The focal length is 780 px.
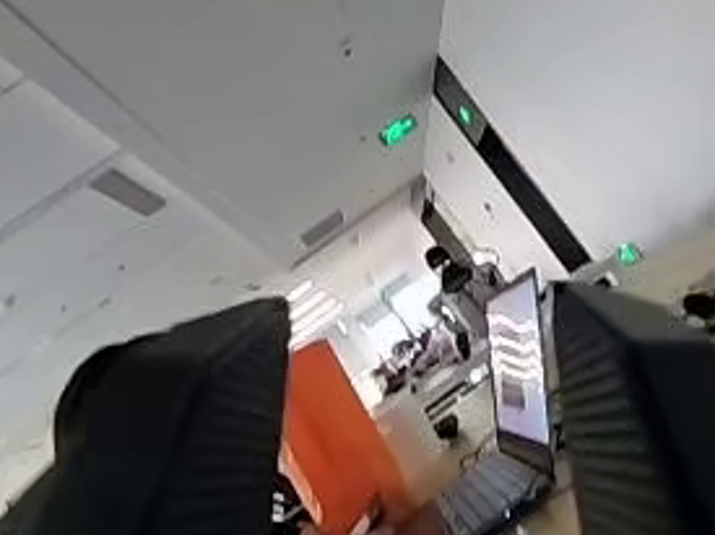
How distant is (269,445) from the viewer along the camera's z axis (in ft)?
0.296

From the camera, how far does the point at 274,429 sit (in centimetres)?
9.3

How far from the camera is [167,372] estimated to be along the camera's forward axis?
7.4 cm

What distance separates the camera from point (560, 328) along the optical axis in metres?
0.093
